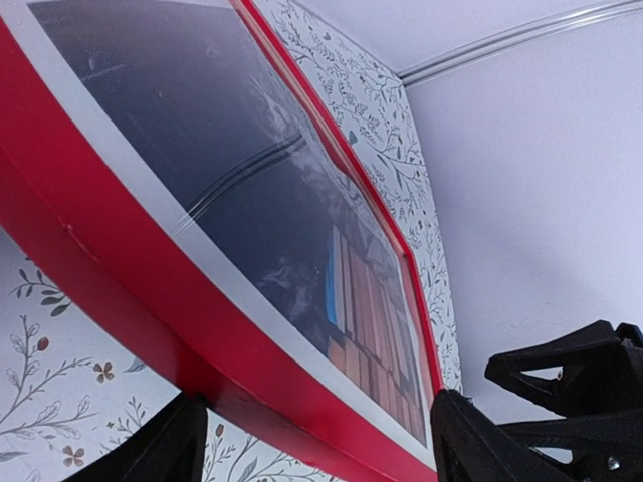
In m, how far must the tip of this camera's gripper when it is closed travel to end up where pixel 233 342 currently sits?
0.03

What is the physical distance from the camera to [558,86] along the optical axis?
51.7 cm

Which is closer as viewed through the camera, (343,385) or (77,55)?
(77,55)

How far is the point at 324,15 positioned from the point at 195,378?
532mm

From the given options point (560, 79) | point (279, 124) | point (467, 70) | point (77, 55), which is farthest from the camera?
point (467, 70)

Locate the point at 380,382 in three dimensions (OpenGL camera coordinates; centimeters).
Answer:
(3.4, -8.0, -17.3)

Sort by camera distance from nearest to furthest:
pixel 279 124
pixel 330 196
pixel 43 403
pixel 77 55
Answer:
pixel 77 55 → pixel 43 403 → pixel 279 124 → pixel 330 196

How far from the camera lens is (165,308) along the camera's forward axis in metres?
0.07

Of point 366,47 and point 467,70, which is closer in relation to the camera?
point 366,47

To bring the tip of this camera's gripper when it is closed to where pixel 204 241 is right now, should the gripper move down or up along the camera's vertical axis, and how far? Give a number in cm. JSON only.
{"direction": "up", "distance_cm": 5.0}

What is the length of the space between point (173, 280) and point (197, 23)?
0.542 feet

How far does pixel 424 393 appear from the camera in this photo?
0.24 metres

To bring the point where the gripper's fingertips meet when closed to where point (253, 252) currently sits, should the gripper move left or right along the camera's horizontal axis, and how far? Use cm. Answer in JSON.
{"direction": "left", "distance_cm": 2.5}

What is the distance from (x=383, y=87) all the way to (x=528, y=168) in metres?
0.32

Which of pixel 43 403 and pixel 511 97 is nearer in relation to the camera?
pixel 43 403

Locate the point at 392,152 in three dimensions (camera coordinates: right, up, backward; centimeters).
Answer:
(11.7, 13.4, -52.5)

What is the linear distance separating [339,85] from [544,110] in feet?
1.41

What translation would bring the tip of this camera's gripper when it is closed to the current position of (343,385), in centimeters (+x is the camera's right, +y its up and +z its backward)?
(1.0, -1.2, -4.3)

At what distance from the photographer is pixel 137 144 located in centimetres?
9.3

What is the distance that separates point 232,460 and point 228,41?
0.952ft

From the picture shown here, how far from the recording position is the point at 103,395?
15.2 centimetres

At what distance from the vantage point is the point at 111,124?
0.281 feet

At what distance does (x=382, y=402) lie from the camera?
163mm

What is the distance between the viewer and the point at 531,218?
22.41 inches

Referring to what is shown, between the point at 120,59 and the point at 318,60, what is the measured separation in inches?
14.09

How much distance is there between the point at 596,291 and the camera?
492 millimetres

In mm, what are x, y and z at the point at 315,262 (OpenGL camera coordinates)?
(-1, -13, -171)
